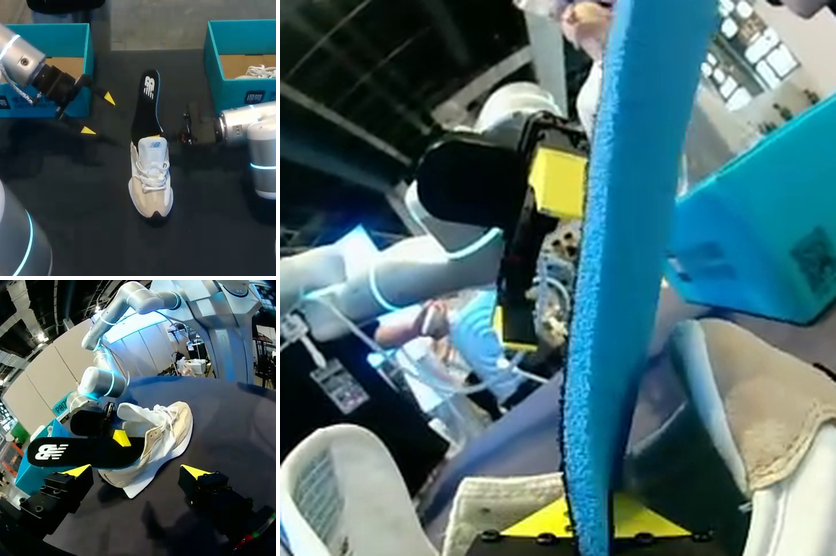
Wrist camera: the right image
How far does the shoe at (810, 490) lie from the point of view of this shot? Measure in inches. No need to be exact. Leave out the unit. 3
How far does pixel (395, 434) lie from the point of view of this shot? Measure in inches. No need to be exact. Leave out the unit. 32
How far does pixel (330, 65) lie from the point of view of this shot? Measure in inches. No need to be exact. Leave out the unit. 155
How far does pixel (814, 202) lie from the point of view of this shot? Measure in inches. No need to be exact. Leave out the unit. 11
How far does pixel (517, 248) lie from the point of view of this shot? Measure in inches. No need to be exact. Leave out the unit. 10
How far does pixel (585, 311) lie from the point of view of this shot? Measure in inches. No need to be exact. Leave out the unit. 3
